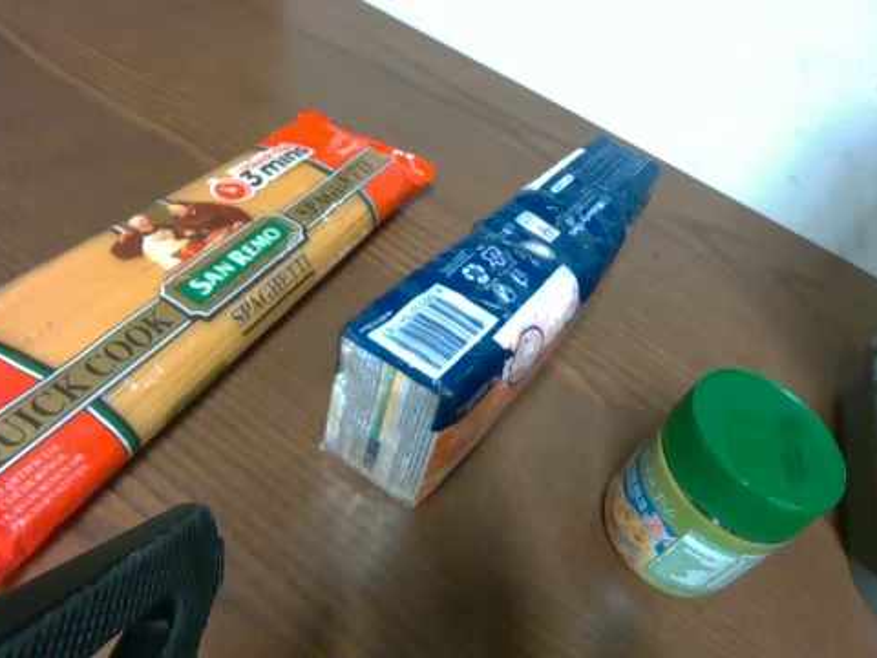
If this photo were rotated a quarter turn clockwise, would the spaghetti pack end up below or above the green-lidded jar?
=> Above.
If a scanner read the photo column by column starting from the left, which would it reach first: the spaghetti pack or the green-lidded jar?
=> The spaghetti pack.
